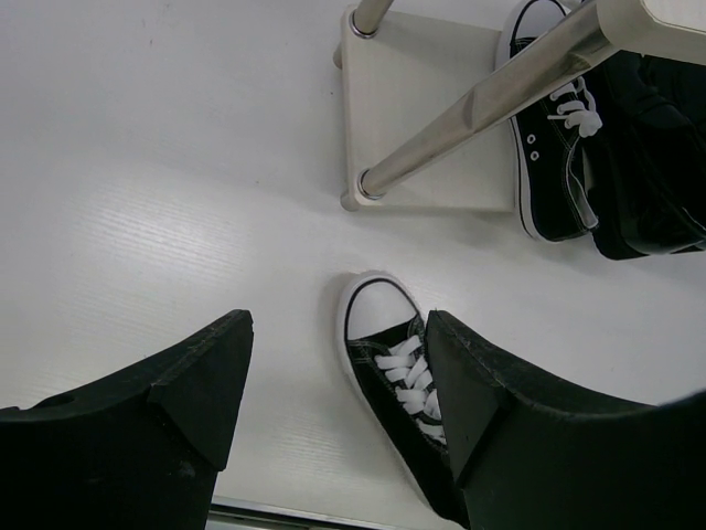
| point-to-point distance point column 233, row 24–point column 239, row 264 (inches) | 10 |
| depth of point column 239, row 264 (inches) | 17 |
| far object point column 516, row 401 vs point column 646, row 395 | point column 646, row 395 |
